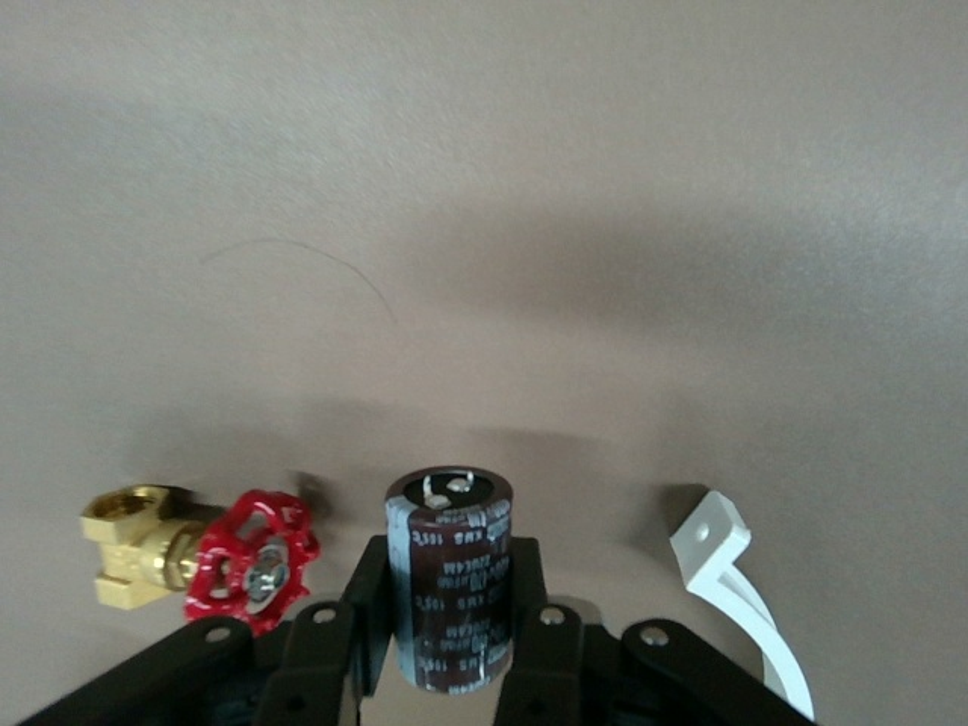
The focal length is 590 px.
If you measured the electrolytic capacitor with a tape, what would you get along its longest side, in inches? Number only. 2.0
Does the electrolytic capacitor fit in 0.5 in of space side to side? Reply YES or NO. NO
